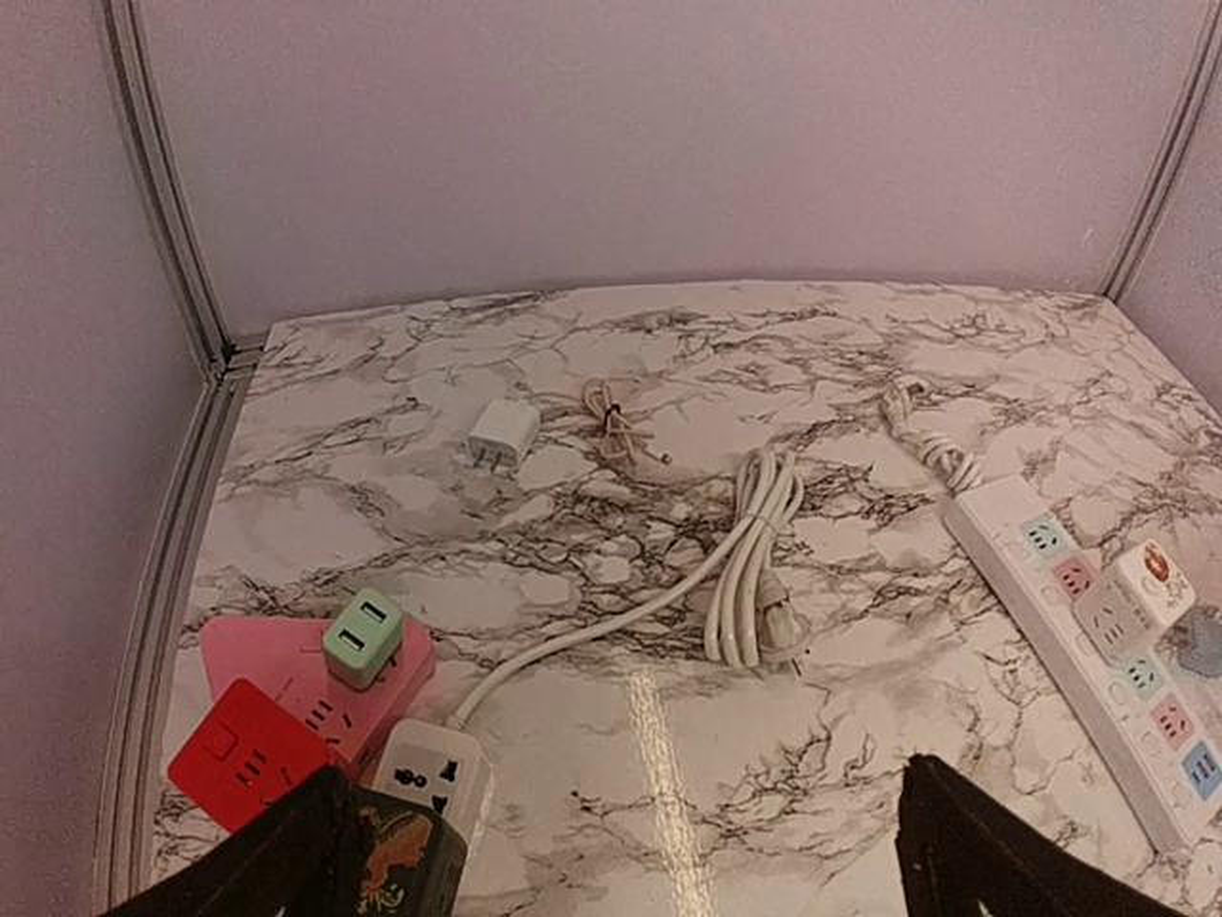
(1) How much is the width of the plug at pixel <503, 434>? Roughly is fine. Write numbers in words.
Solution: Four centimetres
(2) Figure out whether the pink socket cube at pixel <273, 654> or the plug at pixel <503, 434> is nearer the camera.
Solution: The pink socket cube
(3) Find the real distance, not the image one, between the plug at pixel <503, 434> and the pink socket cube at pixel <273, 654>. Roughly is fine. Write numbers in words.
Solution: Twenty-two centimetres
